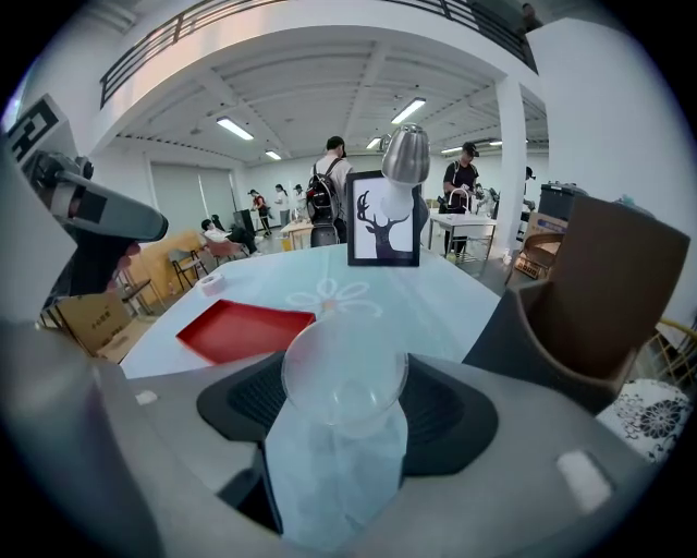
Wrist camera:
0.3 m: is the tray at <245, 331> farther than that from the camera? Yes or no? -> No.
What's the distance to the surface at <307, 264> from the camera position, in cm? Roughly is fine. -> 40 cm.
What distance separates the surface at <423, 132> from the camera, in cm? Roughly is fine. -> 13 cm.
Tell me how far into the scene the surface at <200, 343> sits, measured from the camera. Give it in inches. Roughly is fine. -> 7 in.
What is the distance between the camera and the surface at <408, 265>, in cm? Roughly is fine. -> 32 cm.
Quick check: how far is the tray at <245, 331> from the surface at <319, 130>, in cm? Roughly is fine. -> 474 cm.
